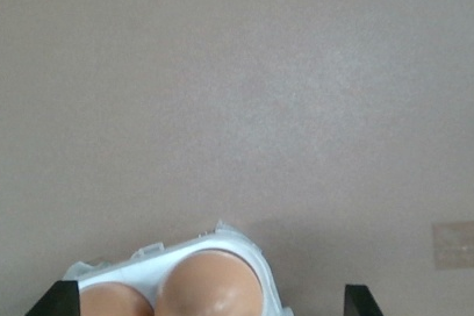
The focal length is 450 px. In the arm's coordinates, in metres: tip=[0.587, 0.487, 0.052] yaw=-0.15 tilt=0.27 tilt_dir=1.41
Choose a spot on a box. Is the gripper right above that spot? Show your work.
Box: pixel (266, 286)
Where the gripper would land: (217, 289)
Error right in the image ≈ 0.020 m
Error up in the image ≈ -0.004 m
Image right, in the arm's axes = (cos(yaw), sin(yaw)) = (cos(-0.15), sin(-0.15)) = (0.989, -0.149)
Image up, in the arm's axes = (-sin(yaw), cos(yaw)) = (0.149, 0.989)
Move = error right * image right + error up * image up = 0.020 * (0.989, -0.149) + (-0.004) * (0.149, 0.989) = (0.019, -0.007) m
Target = tip + move = (0.587, 0.487) + (0.019, -0.007) = (0.606, 0.480) m
Distance to move = sqrt(0.019^2 + (-0.007)^2) = 0.02025 m
Lined up (within 0.02 m)? 0.02025 >= 0.02, so no
